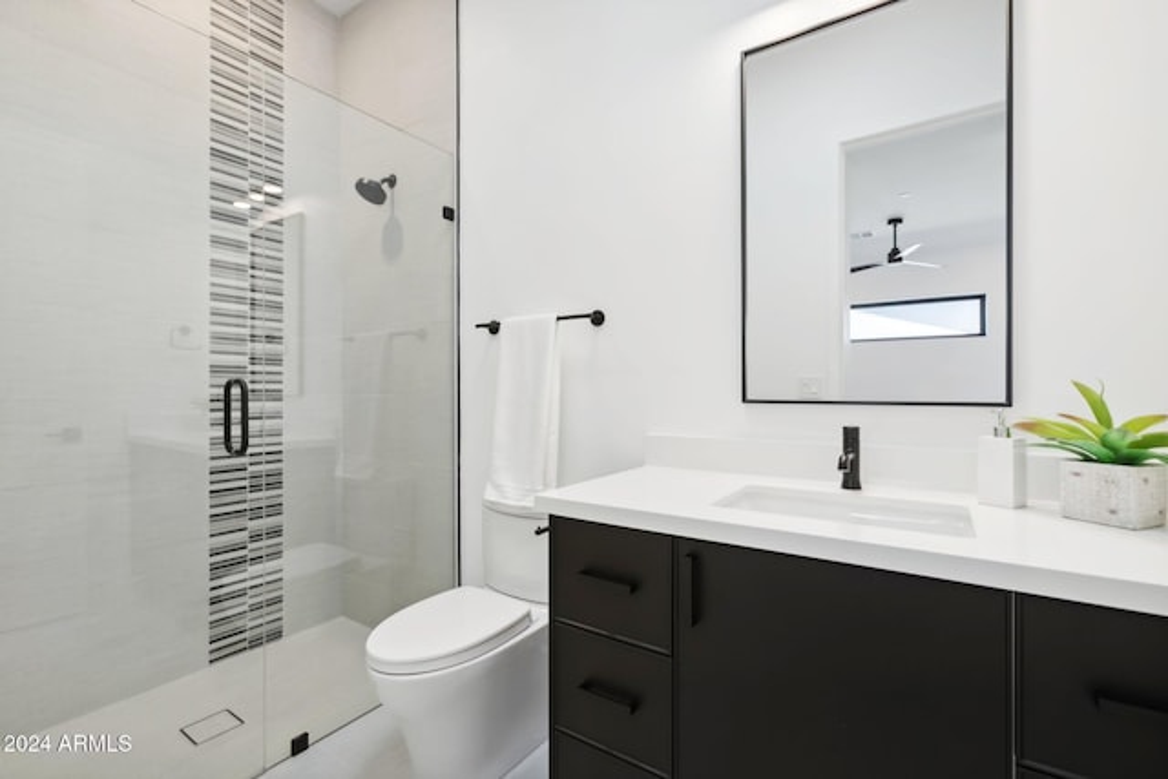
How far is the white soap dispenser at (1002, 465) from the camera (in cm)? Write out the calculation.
Edge pixels: (1002, 409), (1002, 508)
Real span ≈ 19.8 cm
Apparent span = 508 − 409 = 99 px
Focal length ≈ 550 px
Depth = focal length × real span ÷ apparent span = 550 × 19.8 ÷ 99 = 110.0 cm
